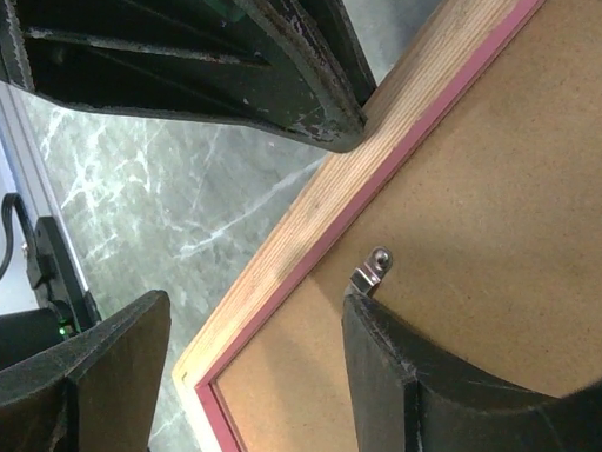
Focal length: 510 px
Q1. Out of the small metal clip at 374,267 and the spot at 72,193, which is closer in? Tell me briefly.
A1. I'd say the small metal clip at 374,267.

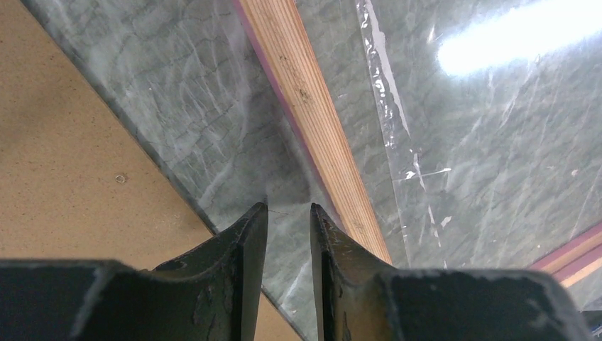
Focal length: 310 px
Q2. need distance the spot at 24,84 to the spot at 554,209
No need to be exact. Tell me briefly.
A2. 13 inches

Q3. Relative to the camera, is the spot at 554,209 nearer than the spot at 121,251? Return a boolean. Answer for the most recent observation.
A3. false

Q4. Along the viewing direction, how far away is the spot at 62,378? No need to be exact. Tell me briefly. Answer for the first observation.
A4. Roughly 3 inches from the viewpoint.

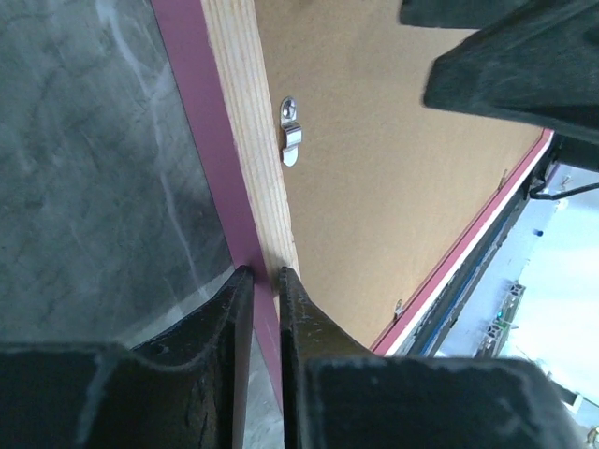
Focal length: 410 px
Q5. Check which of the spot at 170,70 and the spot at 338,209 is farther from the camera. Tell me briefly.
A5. The spot at 338,209 is more distant.

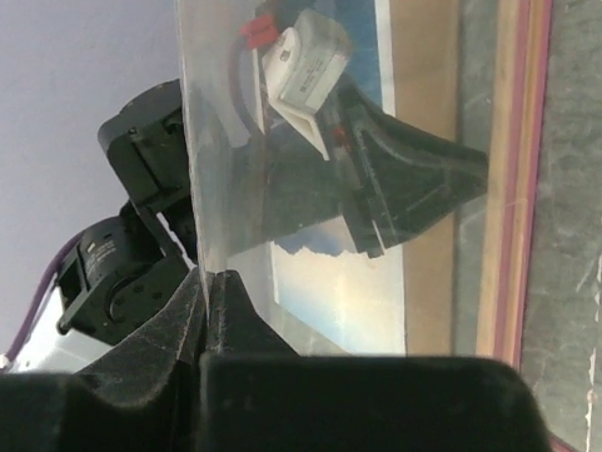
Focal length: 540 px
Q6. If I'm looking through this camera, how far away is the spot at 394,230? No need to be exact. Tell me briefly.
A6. It's 15 inches away.

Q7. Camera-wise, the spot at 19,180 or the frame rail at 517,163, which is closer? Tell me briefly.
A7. Going with the frame rail at 517,163.

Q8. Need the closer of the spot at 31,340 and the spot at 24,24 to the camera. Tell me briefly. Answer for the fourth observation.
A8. The spot at 31,340.

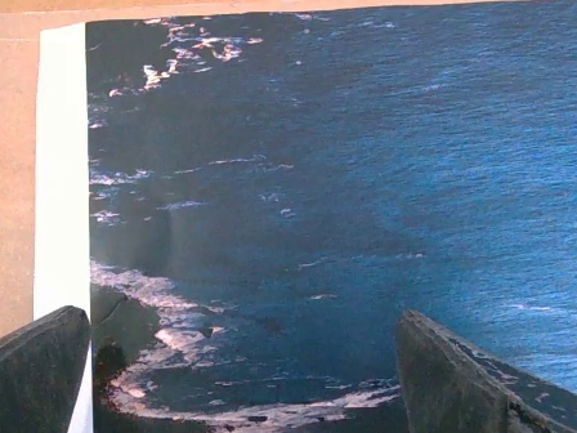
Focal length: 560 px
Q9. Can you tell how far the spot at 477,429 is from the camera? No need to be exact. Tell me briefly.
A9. About 4 inches.

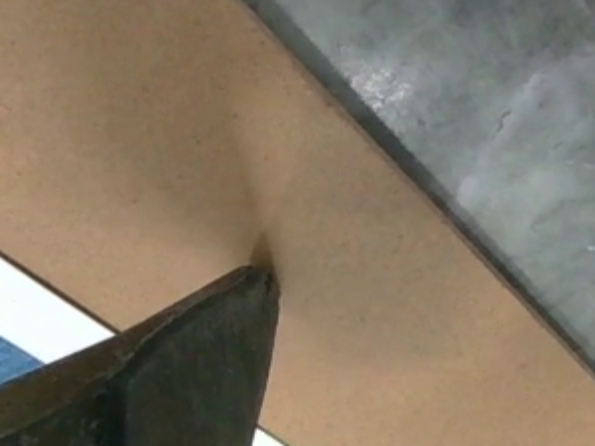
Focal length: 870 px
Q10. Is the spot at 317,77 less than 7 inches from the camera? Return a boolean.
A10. true

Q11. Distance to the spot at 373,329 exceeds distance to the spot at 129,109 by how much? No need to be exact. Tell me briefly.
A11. Just about 1 inch.

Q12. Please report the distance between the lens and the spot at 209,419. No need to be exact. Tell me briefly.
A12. About 5 inches from the camera.

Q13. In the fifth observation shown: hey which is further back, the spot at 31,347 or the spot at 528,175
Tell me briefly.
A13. The spot at 528,175, I'd say.

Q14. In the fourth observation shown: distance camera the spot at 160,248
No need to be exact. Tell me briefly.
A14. Somewhere near 13 inches.

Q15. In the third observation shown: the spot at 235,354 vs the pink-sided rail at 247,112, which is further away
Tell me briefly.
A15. The pink-sided rail at 247,112 is the more distant one.

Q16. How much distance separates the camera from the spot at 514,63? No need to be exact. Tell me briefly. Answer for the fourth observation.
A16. 14 inches, roughly.

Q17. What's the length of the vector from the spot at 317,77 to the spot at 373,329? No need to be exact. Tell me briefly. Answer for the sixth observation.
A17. Around 2 inches.

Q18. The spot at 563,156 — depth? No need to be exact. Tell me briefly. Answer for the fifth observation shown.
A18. Depth: 8 inches.

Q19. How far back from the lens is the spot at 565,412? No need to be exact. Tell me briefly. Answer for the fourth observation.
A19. Maybe 15 inches.

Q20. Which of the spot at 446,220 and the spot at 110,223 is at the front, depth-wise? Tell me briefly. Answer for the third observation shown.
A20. I'd say the spot at 110,223.

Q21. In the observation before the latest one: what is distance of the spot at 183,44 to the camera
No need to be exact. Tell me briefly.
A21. 8 inches.

